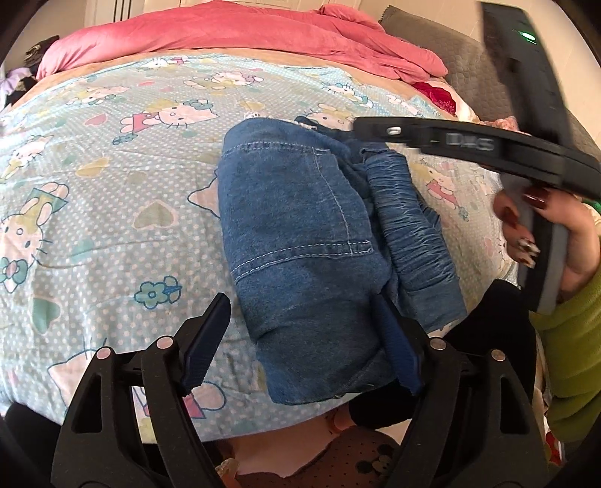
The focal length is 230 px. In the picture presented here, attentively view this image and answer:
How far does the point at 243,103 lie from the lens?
0.267 metres

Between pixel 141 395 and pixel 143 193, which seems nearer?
pixel 141 395

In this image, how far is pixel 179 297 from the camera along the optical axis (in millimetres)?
116

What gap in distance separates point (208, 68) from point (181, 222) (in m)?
0.368

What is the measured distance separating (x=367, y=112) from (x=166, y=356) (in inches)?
17.70

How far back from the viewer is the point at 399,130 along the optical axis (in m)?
0.121

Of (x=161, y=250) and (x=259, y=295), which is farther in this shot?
(x=161, y=250)

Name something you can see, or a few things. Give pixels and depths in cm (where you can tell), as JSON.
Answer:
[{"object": "gathered waistband", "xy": [413, 233]}, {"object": "cartoon-cat bedsheet", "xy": [112, 180], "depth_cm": 14.2}, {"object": "grey padded headboard", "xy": [469, 75]}, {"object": "blue denim pants", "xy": [300, 244], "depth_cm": 10.9}, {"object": "pink duvet", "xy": [225, 33]}]

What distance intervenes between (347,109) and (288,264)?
34.1cm

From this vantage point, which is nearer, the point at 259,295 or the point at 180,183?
the point at 259,295

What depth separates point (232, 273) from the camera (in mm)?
113

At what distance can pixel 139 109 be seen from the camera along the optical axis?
0.210m

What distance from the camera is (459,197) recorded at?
272 millimetres

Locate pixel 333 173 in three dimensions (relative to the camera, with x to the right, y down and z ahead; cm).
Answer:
(2.1, -4.2, 14.1)

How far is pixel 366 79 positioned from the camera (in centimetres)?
61.3

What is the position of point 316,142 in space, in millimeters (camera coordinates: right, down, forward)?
(12, -74, 166)

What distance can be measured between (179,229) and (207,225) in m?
0.020

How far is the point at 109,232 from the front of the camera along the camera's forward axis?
11.9 centimetres
